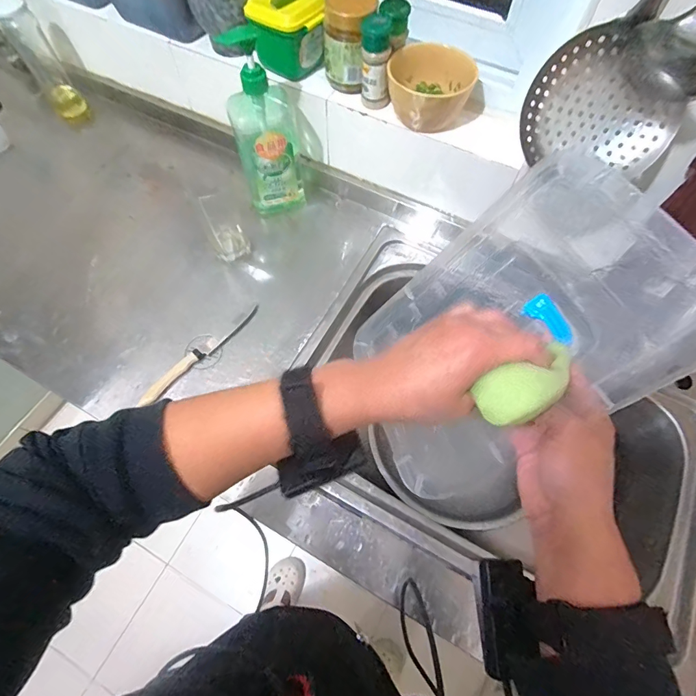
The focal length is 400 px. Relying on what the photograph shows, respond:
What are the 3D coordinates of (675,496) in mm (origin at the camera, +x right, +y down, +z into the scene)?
(433, 196, 533)

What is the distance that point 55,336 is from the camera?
23.90 inches

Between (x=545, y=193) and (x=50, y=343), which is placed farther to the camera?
(x=50, y=343)

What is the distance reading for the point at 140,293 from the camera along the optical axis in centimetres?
66.6

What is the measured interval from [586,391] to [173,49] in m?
0.80

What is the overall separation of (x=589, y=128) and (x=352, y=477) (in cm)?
49.0

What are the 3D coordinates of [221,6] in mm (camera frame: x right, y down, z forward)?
(-182, -491, 581)

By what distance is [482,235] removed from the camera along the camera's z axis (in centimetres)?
36.3

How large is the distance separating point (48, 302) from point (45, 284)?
3.8 cm

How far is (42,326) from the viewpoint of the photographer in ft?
2.04

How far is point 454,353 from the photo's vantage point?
0.852ft

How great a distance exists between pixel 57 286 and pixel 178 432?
0.57 meters

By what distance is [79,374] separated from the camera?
581 mm

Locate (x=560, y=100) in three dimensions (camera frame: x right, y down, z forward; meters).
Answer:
(0.224, -0.261, 0.425)

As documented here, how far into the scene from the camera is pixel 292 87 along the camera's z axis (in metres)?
0.62

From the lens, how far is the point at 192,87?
73.5 cm

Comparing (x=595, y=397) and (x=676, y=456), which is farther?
(x=676, y=456)

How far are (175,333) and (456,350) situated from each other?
0.49m

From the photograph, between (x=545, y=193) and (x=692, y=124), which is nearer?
(x=545, y=193)

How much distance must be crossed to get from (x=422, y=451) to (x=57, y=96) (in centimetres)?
98.7

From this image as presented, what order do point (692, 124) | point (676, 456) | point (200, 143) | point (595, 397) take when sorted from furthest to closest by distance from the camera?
point (200, 143) > point (676, 456) > point (692, 124) > point (595, 397)

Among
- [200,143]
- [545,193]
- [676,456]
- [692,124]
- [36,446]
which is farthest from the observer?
[200,143]

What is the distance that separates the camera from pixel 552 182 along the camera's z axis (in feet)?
1.06
